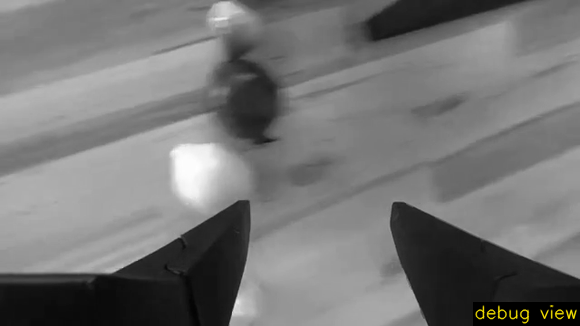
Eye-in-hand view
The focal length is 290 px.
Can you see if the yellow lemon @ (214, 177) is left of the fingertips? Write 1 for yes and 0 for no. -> 1
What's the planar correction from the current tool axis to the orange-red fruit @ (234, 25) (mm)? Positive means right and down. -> [-44, -74]
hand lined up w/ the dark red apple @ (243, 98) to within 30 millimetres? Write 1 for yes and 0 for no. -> 0
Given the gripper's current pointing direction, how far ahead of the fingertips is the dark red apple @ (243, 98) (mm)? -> 72
